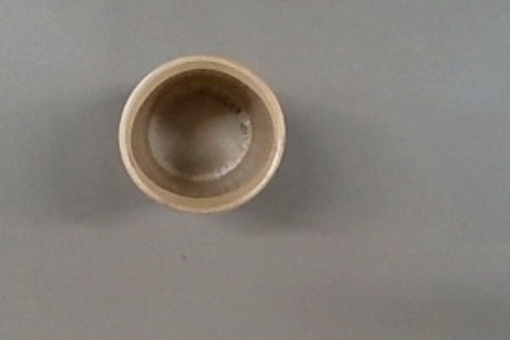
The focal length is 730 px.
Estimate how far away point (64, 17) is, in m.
0.476
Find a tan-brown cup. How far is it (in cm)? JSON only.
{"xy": [200, 124], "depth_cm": 47.9}
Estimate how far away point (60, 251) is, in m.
0.508
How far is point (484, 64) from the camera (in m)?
0.479
